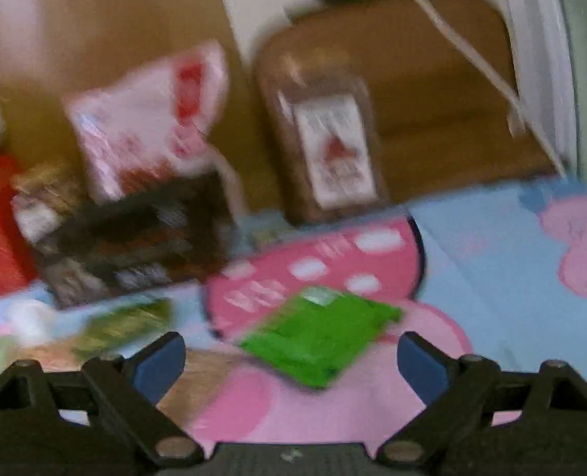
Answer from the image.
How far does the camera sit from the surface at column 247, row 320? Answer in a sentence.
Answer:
I'd say 268 millimetres.
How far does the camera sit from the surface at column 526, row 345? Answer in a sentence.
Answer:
I'd say 173 millimetres.
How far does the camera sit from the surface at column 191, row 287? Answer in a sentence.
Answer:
I'd say 341 millimetres.
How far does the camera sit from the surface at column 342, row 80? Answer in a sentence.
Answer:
I'd say 339 millimetres.
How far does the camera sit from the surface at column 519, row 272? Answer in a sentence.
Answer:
I'd say 229 millimetres.
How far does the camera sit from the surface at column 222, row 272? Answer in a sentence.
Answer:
I'd say 354 millimetres.
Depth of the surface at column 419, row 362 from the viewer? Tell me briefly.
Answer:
Around 108 millimetres.
